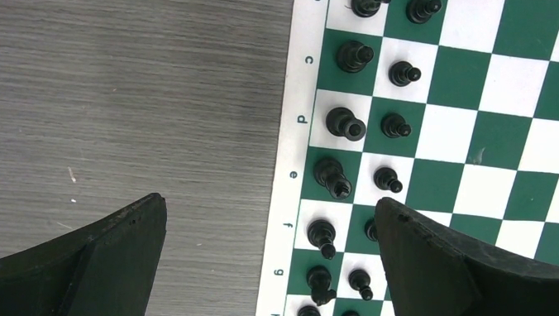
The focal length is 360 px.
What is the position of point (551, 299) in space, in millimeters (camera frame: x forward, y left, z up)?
(53, -41, -21)

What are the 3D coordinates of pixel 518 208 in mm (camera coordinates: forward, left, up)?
(259, -174, -36)

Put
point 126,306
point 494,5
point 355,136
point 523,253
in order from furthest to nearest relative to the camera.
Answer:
point 523,253, point 494,5, point 355,136, point 126,306

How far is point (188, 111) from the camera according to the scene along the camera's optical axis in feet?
0.74

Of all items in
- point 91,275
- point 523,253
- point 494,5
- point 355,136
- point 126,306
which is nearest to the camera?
point 91,275

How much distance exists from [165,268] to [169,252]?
0.50 inches

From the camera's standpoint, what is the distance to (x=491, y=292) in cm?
6.8

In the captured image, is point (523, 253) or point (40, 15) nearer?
point (40, 15)

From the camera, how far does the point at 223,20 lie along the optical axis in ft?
0.70

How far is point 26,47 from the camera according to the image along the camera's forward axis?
20.9cm

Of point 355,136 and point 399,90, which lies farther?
point 399,90

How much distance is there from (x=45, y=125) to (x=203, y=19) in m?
0.12

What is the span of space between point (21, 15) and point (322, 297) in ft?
0.83

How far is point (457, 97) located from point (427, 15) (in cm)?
5.9

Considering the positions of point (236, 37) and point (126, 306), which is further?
point (236, 37)

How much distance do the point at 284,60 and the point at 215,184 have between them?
0.302 ft

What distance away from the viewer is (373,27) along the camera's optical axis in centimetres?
22.1

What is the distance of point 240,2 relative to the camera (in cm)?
21.2

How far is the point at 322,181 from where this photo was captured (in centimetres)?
23.1

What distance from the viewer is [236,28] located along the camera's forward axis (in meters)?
0.22

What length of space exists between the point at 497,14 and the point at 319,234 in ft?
0.59

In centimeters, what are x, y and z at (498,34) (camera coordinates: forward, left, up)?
(22.8, -14.0, 7.9)

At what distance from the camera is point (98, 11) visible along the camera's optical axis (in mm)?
207
